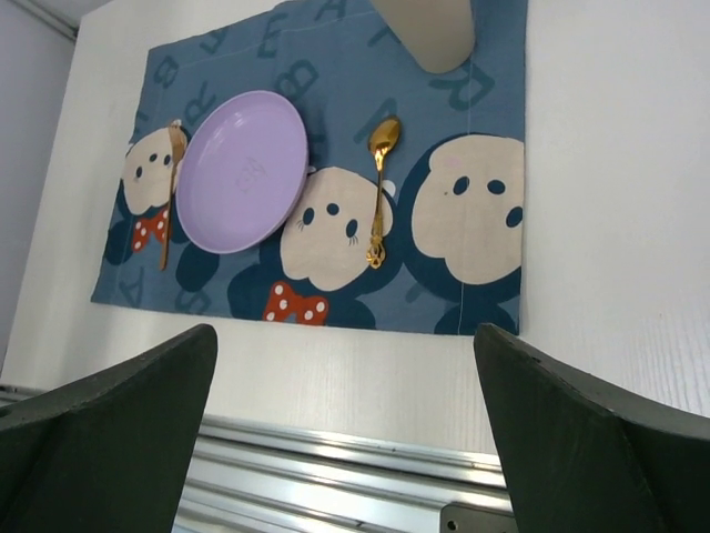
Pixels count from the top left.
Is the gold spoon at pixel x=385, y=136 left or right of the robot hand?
right

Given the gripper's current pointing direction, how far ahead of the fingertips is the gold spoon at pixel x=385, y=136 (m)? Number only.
0.31

